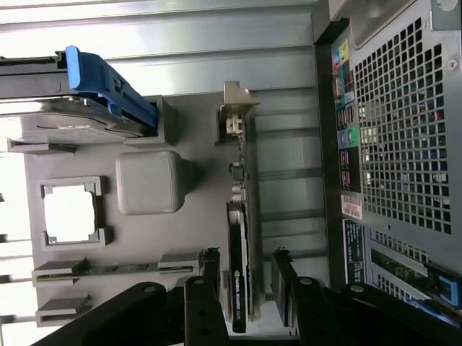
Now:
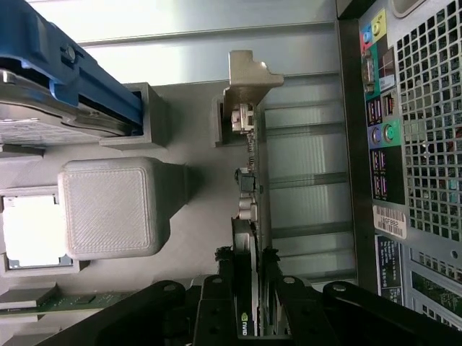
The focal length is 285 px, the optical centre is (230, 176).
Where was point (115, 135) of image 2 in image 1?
[136, 136]
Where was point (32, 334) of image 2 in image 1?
[66, 298]
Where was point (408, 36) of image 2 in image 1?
[361, 63]
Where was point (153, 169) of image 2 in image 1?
[175, 160]
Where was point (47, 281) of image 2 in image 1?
[78, 255]
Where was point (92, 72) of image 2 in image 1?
[128, 92]
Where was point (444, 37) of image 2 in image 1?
[381, 67]
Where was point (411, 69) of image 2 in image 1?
[363, 88]
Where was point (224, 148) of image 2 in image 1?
[221, 147]
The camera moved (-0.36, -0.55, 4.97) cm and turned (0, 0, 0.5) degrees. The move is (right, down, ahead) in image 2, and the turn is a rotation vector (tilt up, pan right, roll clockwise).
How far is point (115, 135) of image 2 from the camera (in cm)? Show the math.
In image 1: (136, 136)
Lens distortion: small
Without the rotation = (136, 136) rotated by (0, 0, -0.5) degrees = (136, 137)
Parallax in x = 136 − 115 = 21 px
Pixels from centre = 136 − 230 = -94 px
Depth = (focal length × move right − pixels from centre × move ahead) ÷ parallax = (285 × (-0.36) − (-94) × 4.97) ÷ 21 = (-102.6 − (-467.18)) ÷ 21 = 364.58 ÷ 21 = 17.4 cm
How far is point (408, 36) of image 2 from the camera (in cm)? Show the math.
In image 1: (361, 63)
Lens distortion: small
Without the rotation = (361, 63) rotated by (0, 0, -0.5) degrees = (360, 62)
Parallax in x = 360 − 408 = -48 px
Pixels from centre = 360 − 230 = 130 px
Depth = (focal length × move right − pixels from centre × move ahead) ÷ parallax = (285 × (-0.36) − 130 × 4.97) ÷ (-48) = (-102.6 − 646.1) ÷ (-48) = -748.7 ÷ (-48) = 15.6 cm
